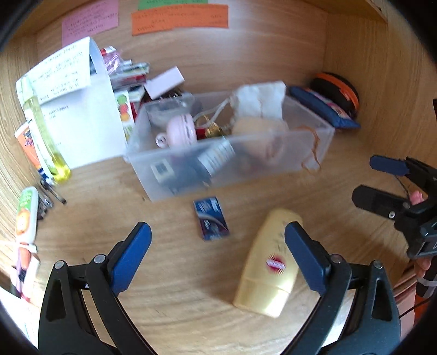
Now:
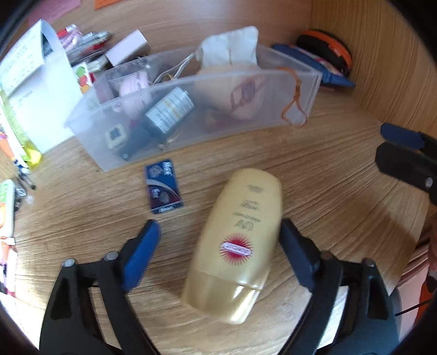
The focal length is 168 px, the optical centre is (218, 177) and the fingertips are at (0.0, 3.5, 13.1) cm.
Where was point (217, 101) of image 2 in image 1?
[253, 151]
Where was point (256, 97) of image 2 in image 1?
[282, 148]
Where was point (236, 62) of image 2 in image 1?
[266, 114]
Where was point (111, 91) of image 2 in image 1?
[147, 123]
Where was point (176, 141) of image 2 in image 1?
[218, 181]
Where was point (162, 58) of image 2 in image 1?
[196, 97]
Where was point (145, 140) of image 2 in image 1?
[192, 178]
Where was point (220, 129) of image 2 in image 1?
[252, 173]
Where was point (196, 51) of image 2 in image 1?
[230, 97]
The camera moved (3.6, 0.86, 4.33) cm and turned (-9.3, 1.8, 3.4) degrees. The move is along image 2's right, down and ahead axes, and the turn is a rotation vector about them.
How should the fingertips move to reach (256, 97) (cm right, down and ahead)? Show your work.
Match in image 1: (282, 148)
Lens distortion: too large to triangulate
Depth ≈ 14.3 cm
Right of the camera ≈ 3.5 cm
Down from the camera ≈ -7.5 cm
Offset = (right, down, depth) - fingertips = (3.5, -7.5, 14.3) - (0.0, 3.5, 13.1) = (3.5, -11.0, 1.2) cm
Would closing now pinch that exact spot? no
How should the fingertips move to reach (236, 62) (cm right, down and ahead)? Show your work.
Match in image 1: (266, 114)
Lens distortion: significant, but it mostly cancels in the depth
Without the rotation = (266, 114) rotated by (9.3, -1.8, -3.4) degrees = (259, 78)
Disparity in x = 259 - 236 = 23 px
Pixels from centre = 259 - 218 = 41 px
Depth = (focal length · move right - pixels from centre · move ahead) / disparity = (168 · 3.6 - 41 · 4.33) / 23 = (604.8 - 177.53) / 23 = 427.27 / 23 = 18.6 cm
Right of the camera ≈ 2.4 cm
Down from the camera ≈ -15.4 cm
Offset = (right, down, depth) - fingertips = (2.4, -15.4, 18.6) - (0.0, 3.5, 13.1) = (2.4, -18.9, 5.5) cm
Would closing now pinch that exact spot? no
